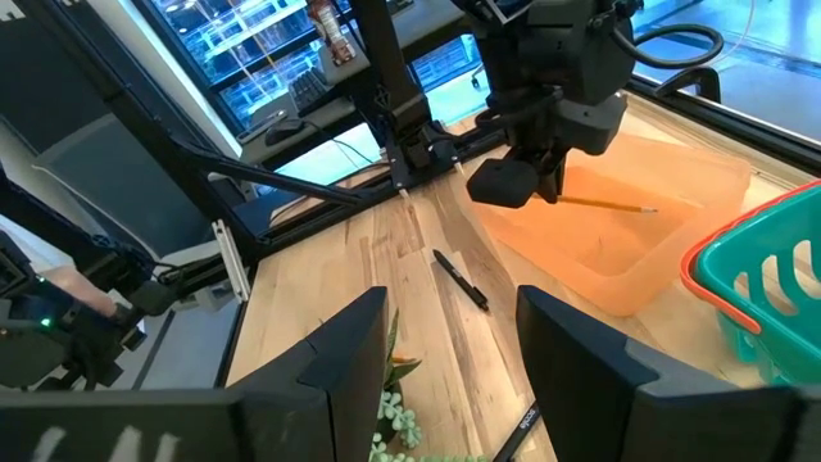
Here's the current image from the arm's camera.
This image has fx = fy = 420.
### Which vertical line of a 3x3 composition grid lies farther from the pencil located at <620, 205>: right or left? Return JSON.
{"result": "left"}

### Suppose I rotate this shot 90° counterclockwise to make it portrait. Will the pencil located at <620, 205> sit higher or lower in the frame than the pen located at <471, 289>? Return JSON.
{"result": "higher"}

### Hand placement for shoving the pen located at <471, 289> away from the gripper: right or left side of it, from the camera's view? Return JSON.
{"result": "left"}

